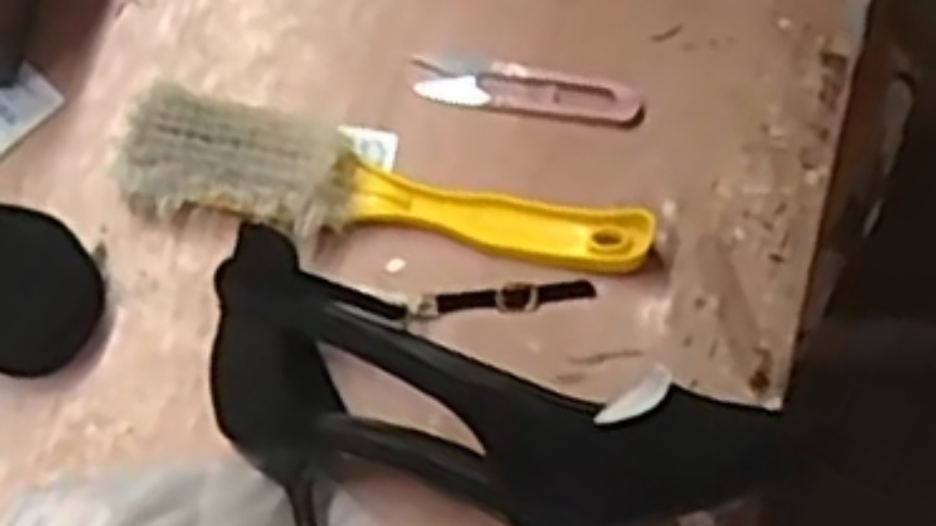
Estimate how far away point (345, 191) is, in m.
0.63
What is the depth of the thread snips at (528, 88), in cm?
67.9
